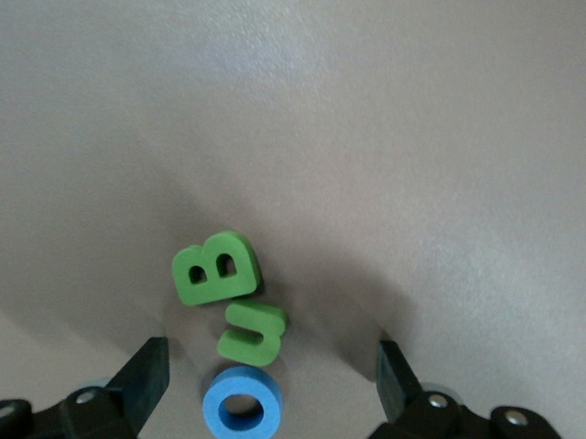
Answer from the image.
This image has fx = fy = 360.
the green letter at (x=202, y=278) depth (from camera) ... 0.141 m
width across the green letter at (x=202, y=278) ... 0.032 m
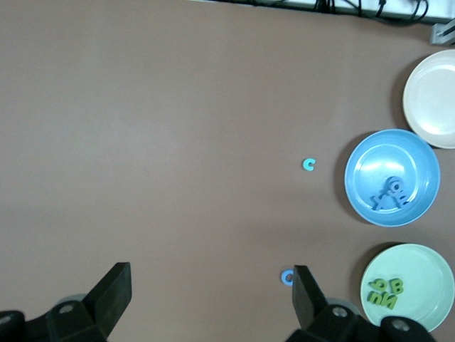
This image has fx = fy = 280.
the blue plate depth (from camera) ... 0.576 m
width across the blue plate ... 0.195 m
